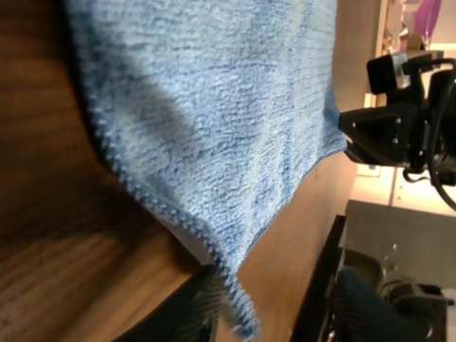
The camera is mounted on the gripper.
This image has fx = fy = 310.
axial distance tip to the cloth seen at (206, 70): 5 centimeters
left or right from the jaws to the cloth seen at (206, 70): left
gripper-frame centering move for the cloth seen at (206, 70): left: 2 centimeters, up: 6 centimeters
